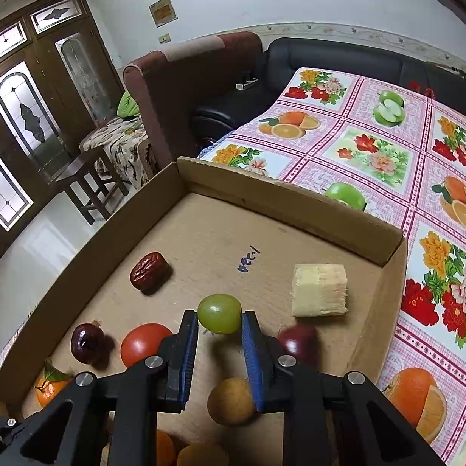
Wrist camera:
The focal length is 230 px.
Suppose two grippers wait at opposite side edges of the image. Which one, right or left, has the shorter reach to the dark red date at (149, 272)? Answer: Left.
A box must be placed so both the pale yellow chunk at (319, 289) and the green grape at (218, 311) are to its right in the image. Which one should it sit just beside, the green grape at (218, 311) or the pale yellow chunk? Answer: The green grape.
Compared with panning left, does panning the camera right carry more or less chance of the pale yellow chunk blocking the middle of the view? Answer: More.
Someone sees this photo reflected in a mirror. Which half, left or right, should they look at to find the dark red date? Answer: Right.
